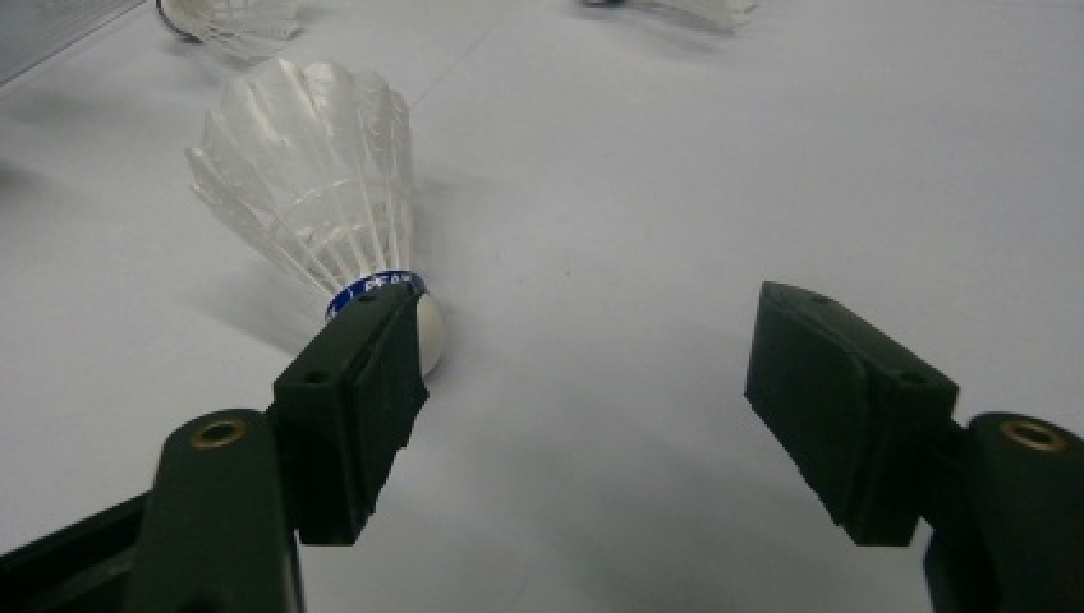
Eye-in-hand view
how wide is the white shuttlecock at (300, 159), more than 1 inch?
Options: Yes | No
Yes
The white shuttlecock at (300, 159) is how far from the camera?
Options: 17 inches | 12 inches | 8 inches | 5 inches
5 inches
